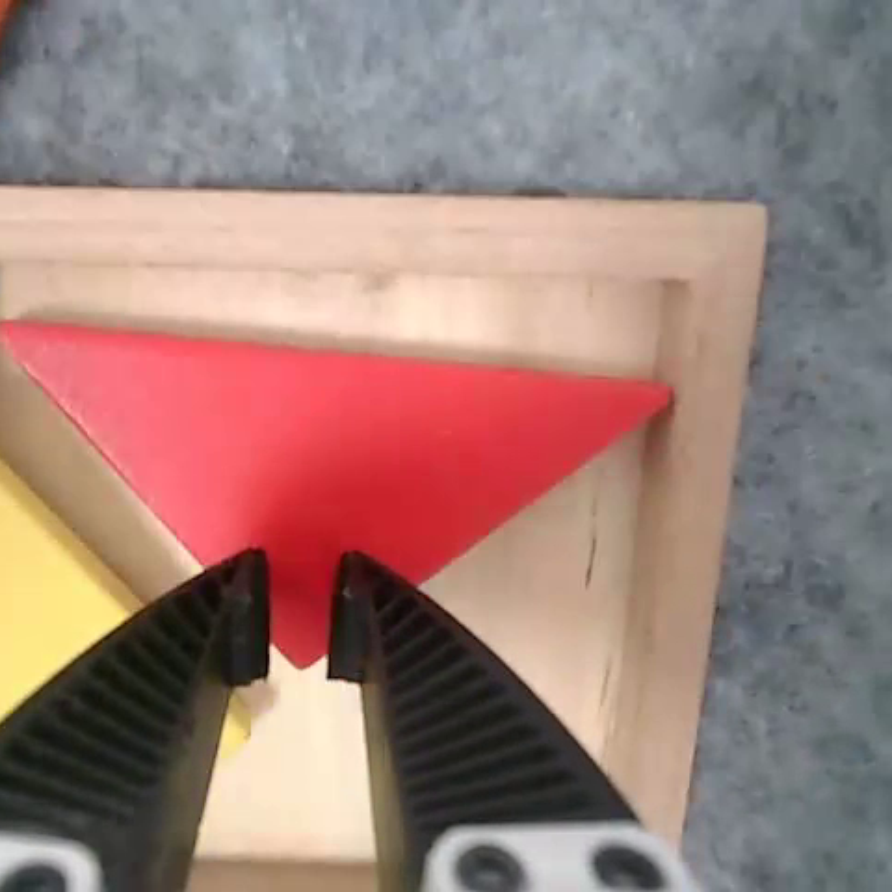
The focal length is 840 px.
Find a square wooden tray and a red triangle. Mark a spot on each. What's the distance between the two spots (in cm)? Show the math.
Square wooden tray: at (590, 590), depth ≈ 13.3 cm
Red triangle: at (307, 456), depth ≈ 11.9 cm
Difference across the image ≈ 4.9 cm
Depth difference = 13.3 − 11.9 = 1.4 cm
Distance = √(difference across the image² + depth difference²) = √(4.9² + 1.4²) = 5.1 cm
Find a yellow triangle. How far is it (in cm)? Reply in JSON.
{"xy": [15, 595], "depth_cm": 12.1}
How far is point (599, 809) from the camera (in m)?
0.079
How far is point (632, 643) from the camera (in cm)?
13.3
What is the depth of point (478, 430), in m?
0.118
